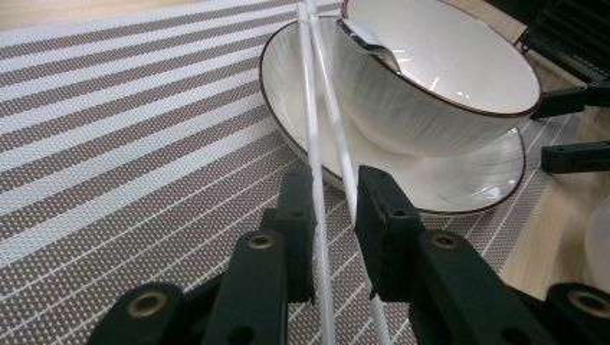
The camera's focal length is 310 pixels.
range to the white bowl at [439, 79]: 21.5 centimeters
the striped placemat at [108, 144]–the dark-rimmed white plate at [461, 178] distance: 20.9 centimeters
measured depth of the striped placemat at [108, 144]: 16.3 centimeters
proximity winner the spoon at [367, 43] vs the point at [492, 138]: the spoon at [367, 43]
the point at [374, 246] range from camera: 8.1 centimeters
